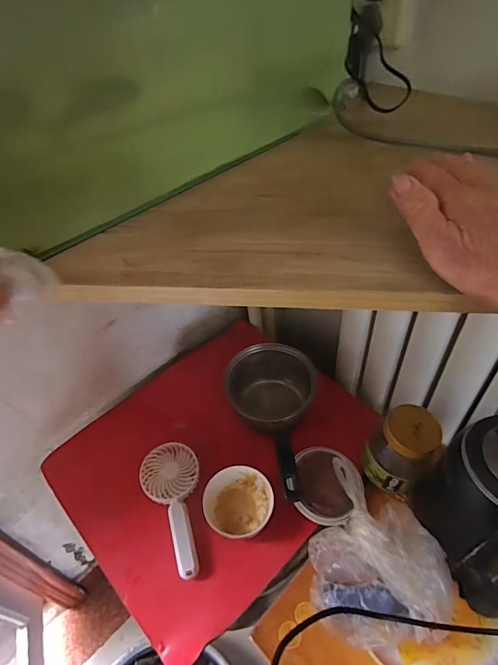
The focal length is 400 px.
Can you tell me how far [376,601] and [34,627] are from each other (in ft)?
3.05

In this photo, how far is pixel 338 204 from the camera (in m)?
0.35

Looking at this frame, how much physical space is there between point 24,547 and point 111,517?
37.5 centimetres

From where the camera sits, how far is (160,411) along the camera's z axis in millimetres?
836

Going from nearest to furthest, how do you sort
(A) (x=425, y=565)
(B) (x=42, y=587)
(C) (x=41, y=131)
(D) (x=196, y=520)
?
1. (C) (x=41, y=131)
2. (A) (x=425, y=565)
3. (D) (x=196, y=520)
4. (B) (x=42, y=587)

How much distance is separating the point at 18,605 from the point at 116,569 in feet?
1.85

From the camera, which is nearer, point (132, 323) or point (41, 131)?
point (41, 131)

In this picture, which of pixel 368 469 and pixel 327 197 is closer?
pixel 327 197

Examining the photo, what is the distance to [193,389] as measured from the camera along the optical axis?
2.852 feet

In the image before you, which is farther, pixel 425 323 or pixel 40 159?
pixel 425 323

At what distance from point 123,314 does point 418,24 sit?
0.66 m

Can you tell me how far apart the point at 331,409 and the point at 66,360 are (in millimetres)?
531

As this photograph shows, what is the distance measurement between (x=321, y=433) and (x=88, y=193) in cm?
61.2

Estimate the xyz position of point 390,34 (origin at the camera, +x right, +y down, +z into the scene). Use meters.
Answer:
(0.192, -0.402, 0.545)

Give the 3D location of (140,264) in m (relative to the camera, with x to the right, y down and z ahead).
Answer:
(-0.085, -0.053, 0.317)

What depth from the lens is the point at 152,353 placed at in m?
0.89

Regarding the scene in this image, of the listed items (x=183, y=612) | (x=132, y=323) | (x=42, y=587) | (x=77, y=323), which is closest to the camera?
(x=183, y=612)

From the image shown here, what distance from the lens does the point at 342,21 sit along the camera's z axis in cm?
45.4

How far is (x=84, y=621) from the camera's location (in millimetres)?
1112

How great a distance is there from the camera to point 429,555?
53.3cm

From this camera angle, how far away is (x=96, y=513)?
0.69 meters

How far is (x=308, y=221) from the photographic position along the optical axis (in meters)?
0.34

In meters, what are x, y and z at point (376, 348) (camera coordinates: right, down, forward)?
(0.246, 0.030, 0.777)
